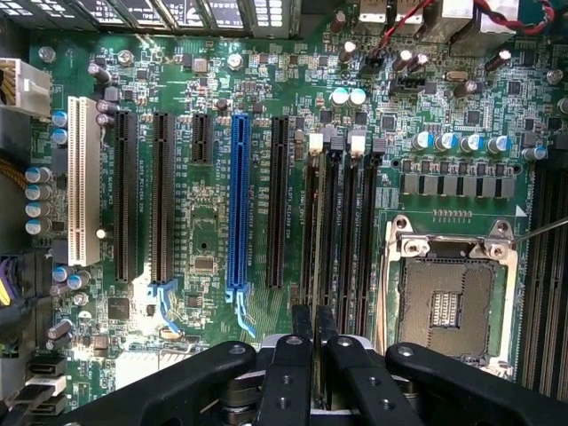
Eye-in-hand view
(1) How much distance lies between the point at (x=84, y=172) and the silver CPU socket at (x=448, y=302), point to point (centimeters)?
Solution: 20.4
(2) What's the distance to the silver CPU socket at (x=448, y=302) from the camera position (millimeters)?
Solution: 192
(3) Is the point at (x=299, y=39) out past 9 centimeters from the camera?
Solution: yes
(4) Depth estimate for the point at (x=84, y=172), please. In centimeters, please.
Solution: 17.3
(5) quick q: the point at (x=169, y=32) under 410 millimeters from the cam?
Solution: yes
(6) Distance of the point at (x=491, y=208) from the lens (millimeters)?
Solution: 189
